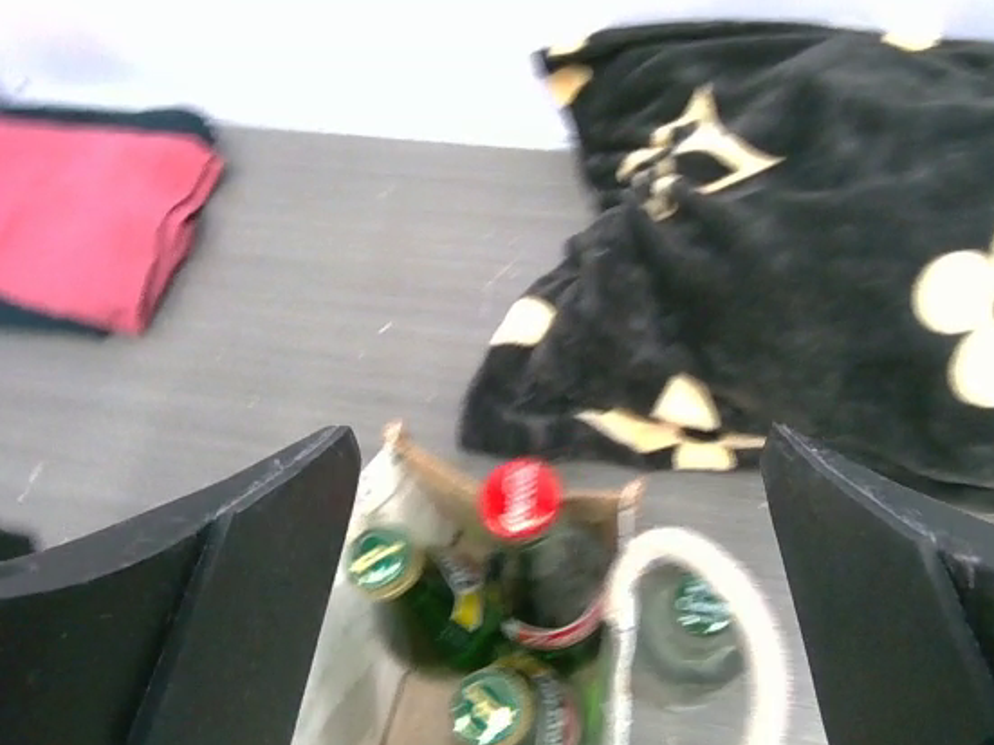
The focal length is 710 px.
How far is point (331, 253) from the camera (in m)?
0.603
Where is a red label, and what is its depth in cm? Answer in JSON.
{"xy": [531, 637], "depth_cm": 31.4}
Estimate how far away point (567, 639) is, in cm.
31.7
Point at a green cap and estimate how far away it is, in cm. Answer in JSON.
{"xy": [491, 706], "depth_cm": 25.1}
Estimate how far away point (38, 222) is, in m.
0.579
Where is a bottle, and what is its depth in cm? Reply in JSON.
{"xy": [439, 612], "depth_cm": 32.2}
